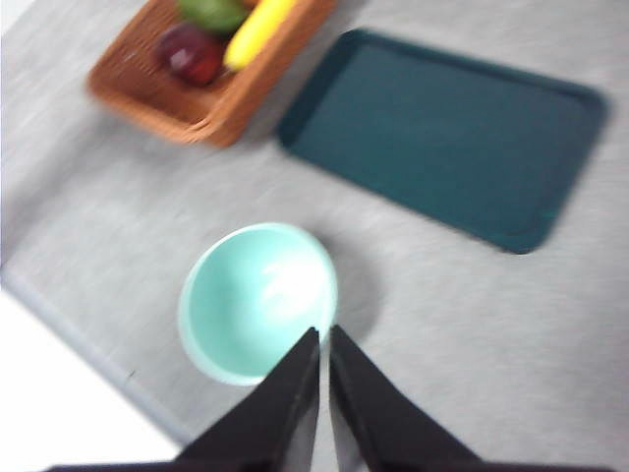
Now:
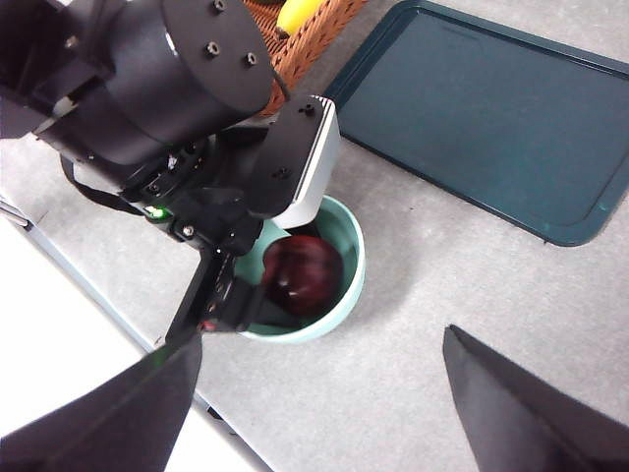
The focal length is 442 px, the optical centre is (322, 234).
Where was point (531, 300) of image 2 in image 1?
[491, 307]
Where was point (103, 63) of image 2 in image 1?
moved
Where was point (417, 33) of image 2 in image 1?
[364, 61]
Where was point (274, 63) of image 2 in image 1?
[226, 98]
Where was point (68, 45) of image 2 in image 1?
moved
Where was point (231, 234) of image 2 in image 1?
moved
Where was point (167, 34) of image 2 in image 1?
moved
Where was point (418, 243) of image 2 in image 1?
[381, 261]
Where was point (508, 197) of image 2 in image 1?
[461, 210]
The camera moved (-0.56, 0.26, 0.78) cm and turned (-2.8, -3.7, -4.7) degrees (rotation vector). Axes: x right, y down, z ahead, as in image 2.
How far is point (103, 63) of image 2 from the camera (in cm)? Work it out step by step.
In image 1: it moved, so can't triangulate
Depth by eye ≈ 15.8 cm
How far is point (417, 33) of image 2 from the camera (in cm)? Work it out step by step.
In image 1: (364, 61)
Lens distortion: small
With the camera's turn undone = (364, 61) rotated by (2.8, 3.7, 4.7) degrees = (410, 39)
Parallax in x = 410 - 417 = -7 px, too small to triangulate
Depth by eye ≈ 43.6 cm
